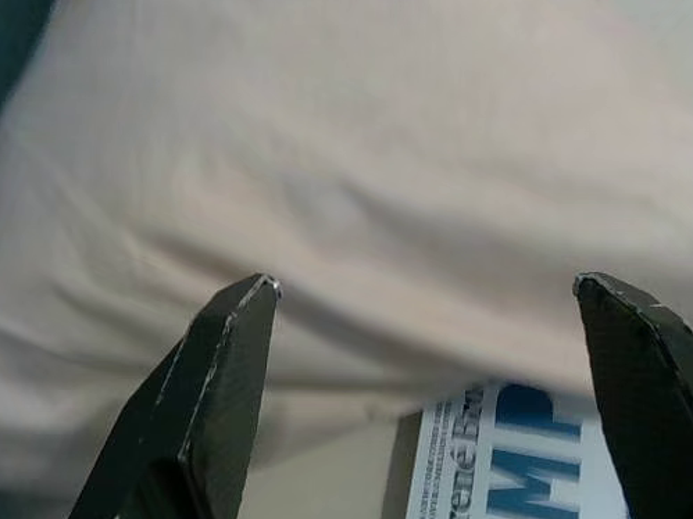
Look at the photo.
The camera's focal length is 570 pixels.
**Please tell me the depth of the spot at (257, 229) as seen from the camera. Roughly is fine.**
About 8 inches

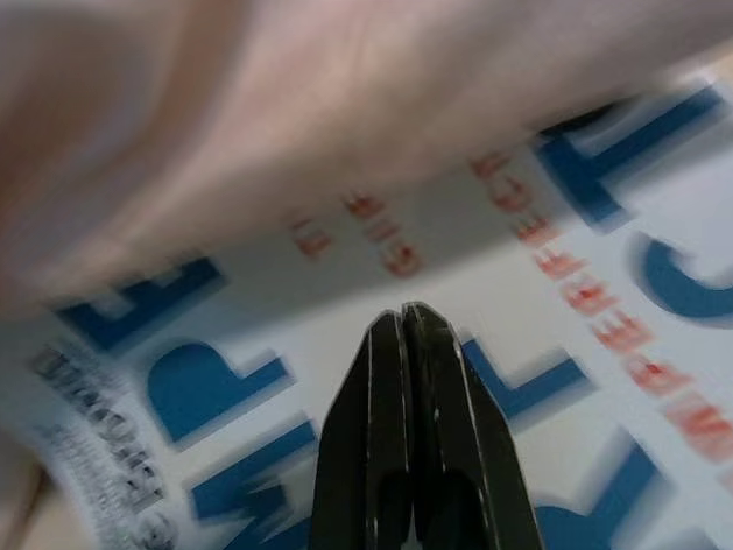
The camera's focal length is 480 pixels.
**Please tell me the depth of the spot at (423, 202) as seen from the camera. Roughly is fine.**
About 4 inches

